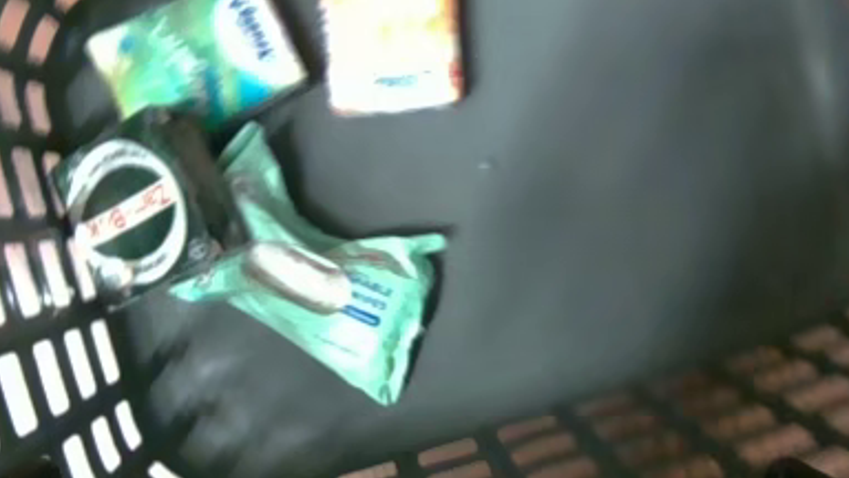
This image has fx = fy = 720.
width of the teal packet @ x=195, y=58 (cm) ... 5
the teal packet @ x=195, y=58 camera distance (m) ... 0.29
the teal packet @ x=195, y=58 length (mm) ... 75
